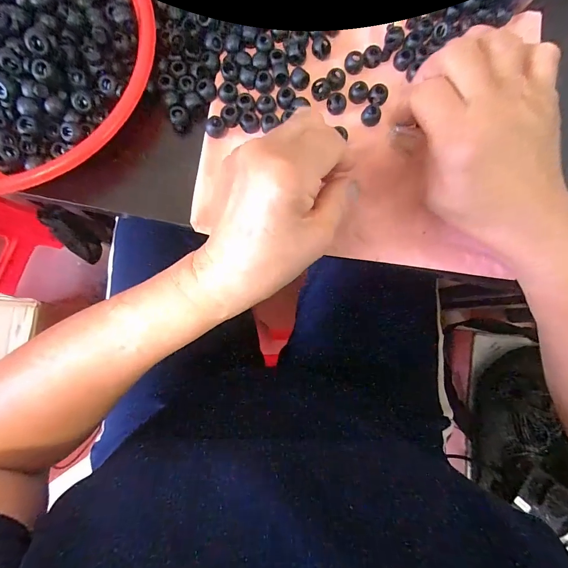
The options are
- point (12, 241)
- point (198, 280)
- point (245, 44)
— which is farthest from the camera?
point (12, 241)

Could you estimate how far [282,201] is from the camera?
16.7 cm

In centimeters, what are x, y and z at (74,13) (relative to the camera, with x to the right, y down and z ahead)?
(-15.2, -19.6, 23.8)

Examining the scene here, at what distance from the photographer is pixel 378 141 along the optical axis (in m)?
0.26

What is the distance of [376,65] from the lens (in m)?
0.28

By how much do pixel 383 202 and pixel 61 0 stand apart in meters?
0.28

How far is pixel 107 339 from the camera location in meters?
0.20

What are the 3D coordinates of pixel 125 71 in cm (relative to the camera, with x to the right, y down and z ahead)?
(-11.8, -15.8, 24.5)

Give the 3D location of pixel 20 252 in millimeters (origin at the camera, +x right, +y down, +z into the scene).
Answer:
(-694, -84, 863)

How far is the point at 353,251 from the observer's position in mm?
256

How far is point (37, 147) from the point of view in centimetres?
24.2

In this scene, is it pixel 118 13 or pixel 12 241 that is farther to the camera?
pixel 12 241

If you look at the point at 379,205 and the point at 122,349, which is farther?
the point at 379,205

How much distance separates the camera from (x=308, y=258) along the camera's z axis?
196 millimetres

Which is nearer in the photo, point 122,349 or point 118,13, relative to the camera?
point 122,349

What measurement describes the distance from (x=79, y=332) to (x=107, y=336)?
2.0cm

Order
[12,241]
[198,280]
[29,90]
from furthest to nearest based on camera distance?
[12,241]
[29,90]
[198,280]

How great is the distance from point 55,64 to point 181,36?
0.09m

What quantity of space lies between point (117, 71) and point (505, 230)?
0.29m

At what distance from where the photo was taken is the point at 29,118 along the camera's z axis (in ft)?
0.77

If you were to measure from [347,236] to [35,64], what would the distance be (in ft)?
0.81

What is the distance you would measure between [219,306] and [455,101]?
187mm

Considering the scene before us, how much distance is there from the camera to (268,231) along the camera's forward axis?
17.6 cm
